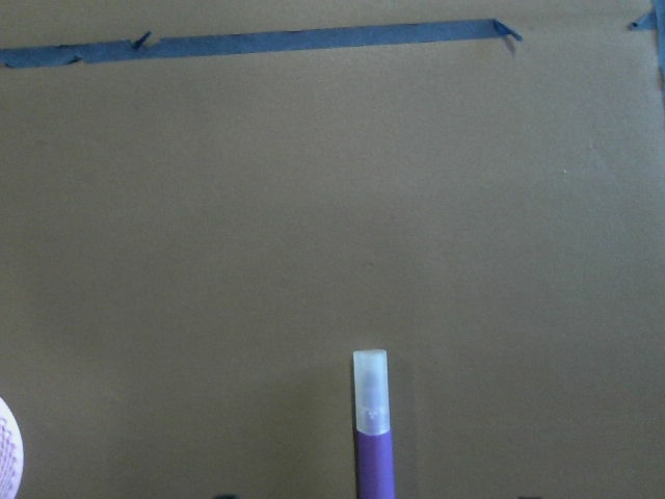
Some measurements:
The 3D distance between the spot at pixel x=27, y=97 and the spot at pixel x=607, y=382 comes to 31.3 centimeters.
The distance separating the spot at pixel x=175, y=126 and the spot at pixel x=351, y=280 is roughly 11.3 centimeters.
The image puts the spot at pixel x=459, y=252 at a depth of 23.6 centimeters.
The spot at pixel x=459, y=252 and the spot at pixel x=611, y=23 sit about 14.4 centimeters from each other.
